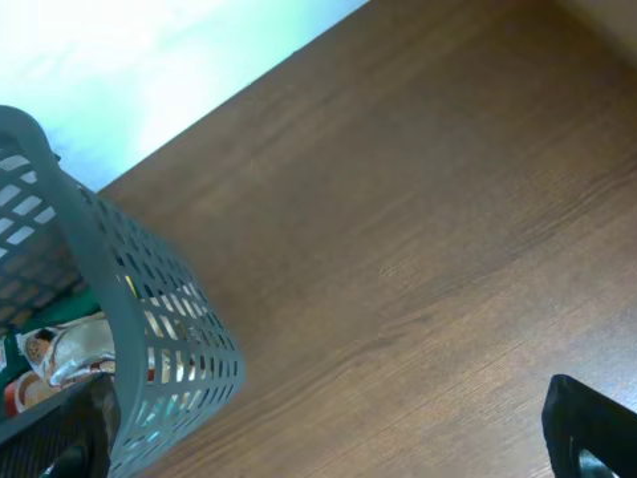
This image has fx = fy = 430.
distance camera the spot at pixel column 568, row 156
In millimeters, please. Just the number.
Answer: 496
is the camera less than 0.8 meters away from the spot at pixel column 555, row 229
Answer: Yep
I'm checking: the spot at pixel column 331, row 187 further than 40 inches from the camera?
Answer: Nope
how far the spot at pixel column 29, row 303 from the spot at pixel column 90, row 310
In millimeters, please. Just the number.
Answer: 80
